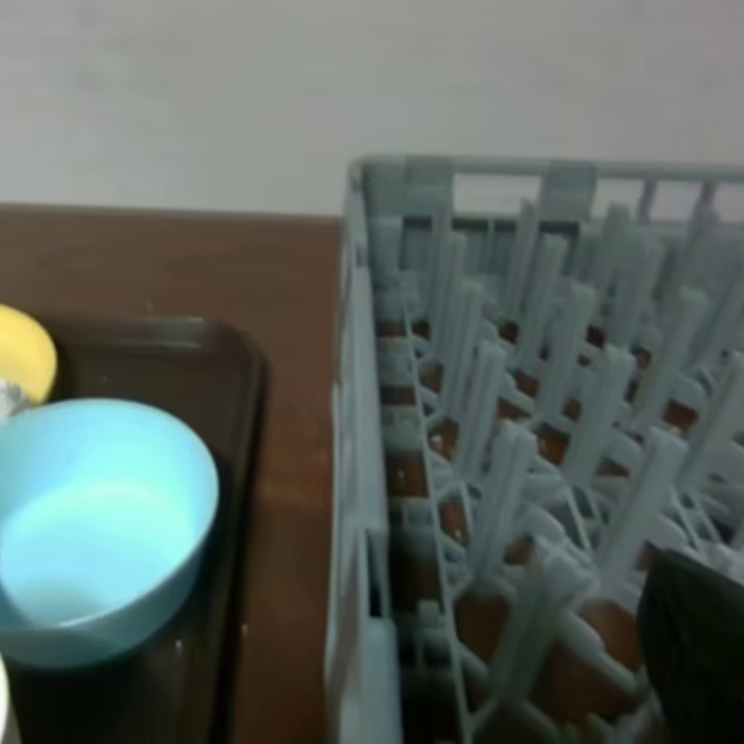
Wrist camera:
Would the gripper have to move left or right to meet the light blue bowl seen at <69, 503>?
left
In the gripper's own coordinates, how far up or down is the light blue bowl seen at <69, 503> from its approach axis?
115 mm down
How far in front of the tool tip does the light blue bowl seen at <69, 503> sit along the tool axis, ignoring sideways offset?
185 mm
